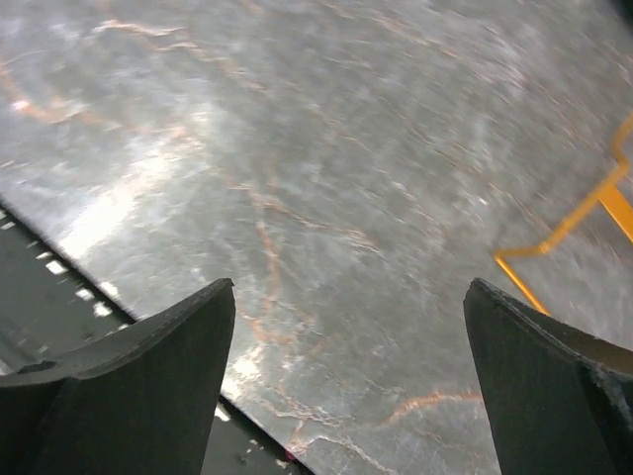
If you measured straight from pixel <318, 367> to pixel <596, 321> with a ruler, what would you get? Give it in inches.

around 7.4 inches

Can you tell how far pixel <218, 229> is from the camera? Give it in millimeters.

around 252 millimeters

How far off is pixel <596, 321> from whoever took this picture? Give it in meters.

around 0.268 meters

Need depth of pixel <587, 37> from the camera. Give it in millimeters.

around 261 millimeters

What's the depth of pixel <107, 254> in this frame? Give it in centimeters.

around 25.0 centimeters

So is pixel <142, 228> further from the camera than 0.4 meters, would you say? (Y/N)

N

